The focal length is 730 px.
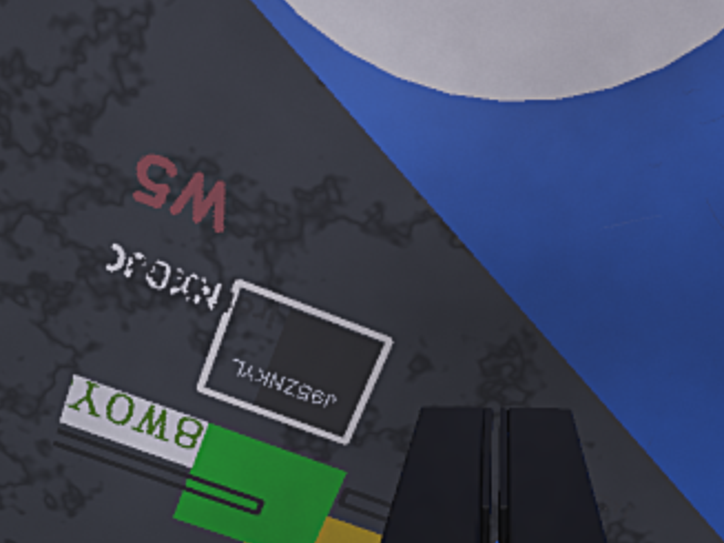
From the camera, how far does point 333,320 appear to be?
0.757 ft

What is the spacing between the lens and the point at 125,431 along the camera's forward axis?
0.848ft

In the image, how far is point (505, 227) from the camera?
209mm

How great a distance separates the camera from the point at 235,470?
0.848 ft

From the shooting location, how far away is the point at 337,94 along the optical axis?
0.663 ft

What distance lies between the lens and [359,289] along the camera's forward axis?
8.86 inches

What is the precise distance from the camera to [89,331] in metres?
0.246

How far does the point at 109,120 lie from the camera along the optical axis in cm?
21.7
